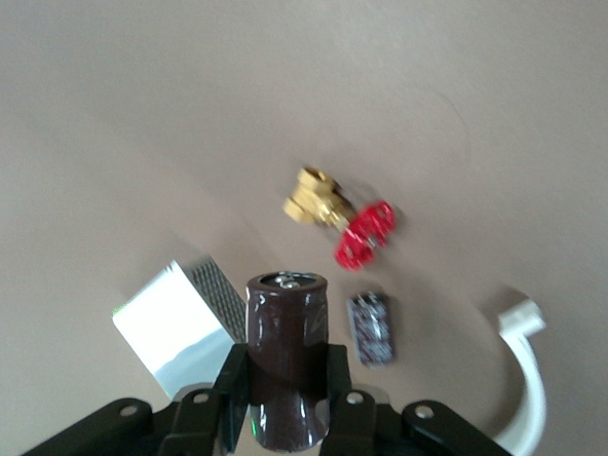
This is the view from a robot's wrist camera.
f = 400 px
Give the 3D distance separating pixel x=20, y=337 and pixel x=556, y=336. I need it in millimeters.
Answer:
~537 mm
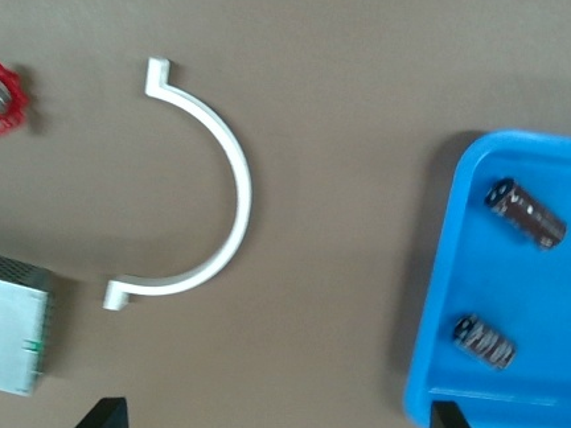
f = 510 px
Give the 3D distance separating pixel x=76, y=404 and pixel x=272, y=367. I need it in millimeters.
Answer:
~182 mm
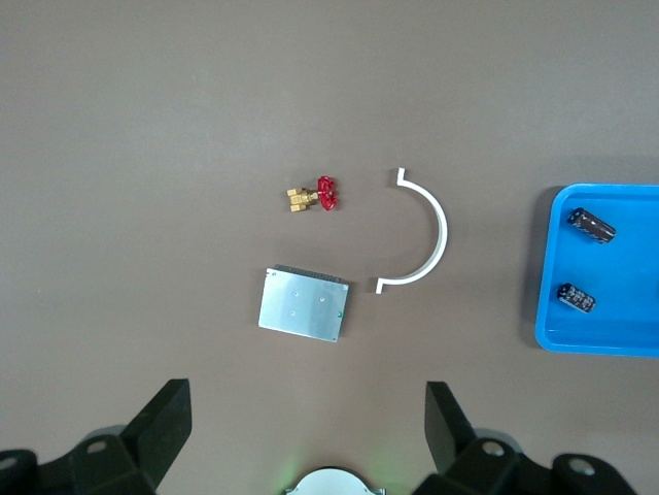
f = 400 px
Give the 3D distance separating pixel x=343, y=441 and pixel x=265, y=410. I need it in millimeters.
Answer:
~151 mm
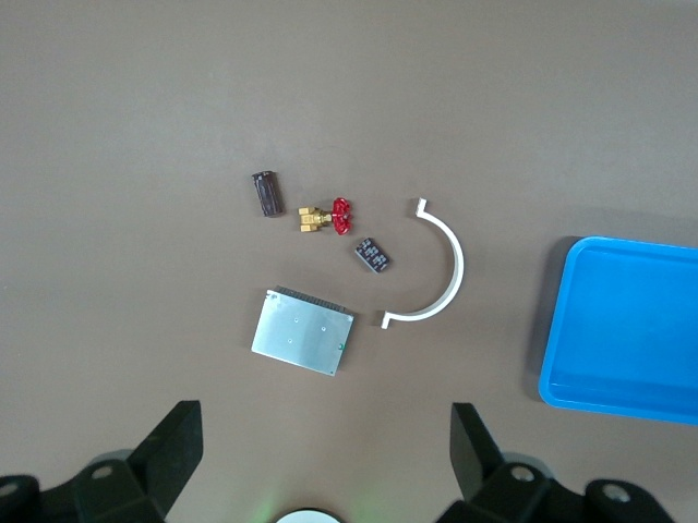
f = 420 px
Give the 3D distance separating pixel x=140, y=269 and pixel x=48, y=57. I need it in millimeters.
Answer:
~323 mm
